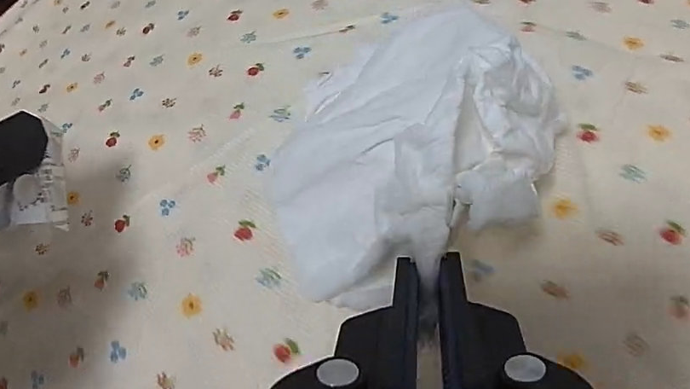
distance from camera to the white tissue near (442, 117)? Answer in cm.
13.9 cm
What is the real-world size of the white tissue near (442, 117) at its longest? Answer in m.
0.093 m
